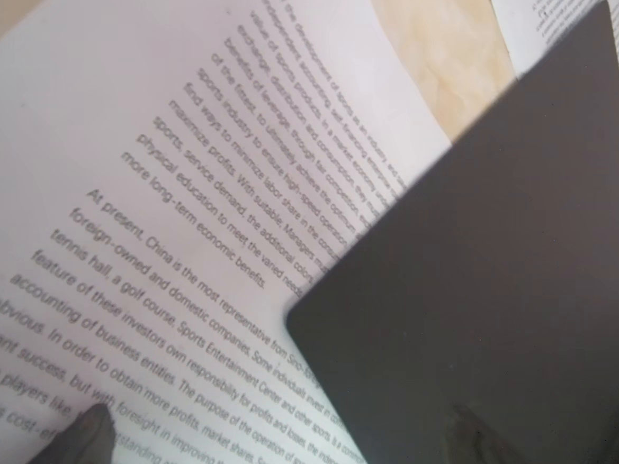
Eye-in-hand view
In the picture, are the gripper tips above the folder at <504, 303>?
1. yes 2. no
2.

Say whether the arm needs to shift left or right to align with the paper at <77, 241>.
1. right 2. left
2.

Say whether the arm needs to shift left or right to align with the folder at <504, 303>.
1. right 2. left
1.

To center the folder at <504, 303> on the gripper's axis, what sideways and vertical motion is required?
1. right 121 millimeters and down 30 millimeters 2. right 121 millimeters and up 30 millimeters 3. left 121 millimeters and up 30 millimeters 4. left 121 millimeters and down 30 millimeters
1.

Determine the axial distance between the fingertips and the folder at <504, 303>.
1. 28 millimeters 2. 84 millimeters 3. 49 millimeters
2.

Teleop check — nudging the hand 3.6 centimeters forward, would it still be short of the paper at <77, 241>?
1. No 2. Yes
1.

